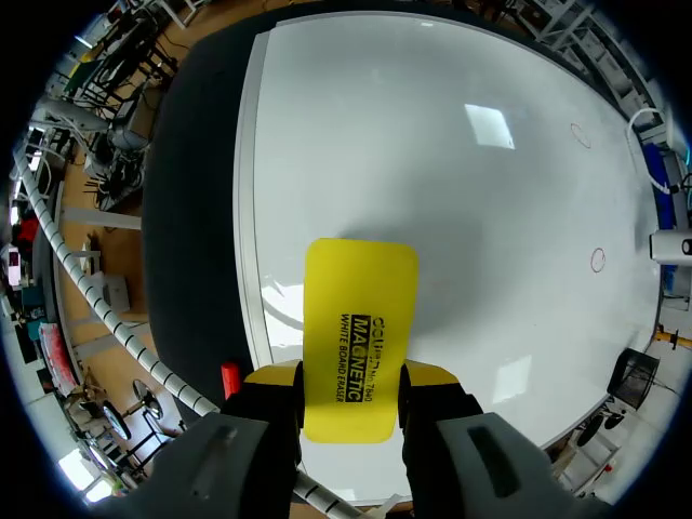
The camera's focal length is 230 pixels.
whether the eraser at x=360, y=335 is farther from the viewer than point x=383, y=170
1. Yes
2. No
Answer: 2.
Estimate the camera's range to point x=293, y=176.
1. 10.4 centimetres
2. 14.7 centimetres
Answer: 2.
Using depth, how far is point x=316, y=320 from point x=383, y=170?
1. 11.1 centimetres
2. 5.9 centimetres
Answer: 1.
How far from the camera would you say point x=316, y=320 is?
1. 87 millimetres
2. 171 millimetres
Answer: 1.
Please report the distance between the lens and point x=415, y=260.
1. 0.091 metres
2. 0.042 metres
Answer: 1.
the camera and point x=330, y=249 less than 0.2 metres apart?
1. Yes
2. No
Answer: 1.
